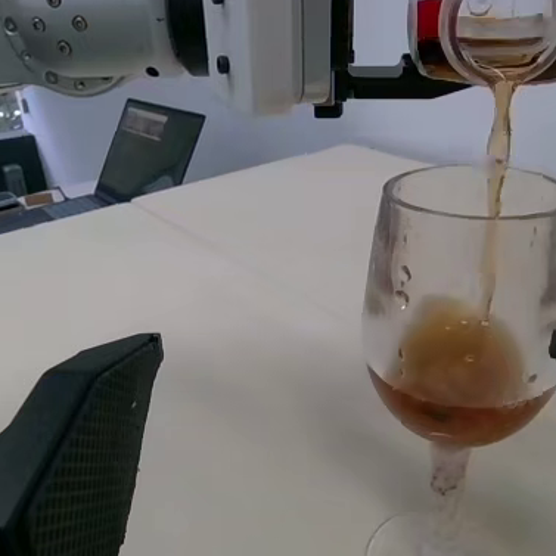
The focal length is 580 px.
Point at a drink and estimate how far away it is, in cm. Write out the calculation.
Position in the image: (456, 385)
Edges: (409, 330), (511, 432)
Size in pixels = sqrt((511 - 409)^2 + (432 - 330)^2) = 144 px
Actual size: about 4.8 cm
Distance from the camera = focal length * actual size / size in pixels = 580 * 4.8 / 144 = 19.3 cm
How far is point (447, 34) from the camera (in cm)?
16.2
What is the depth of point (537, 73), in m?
0.164
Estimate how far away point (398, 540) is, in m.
0.274
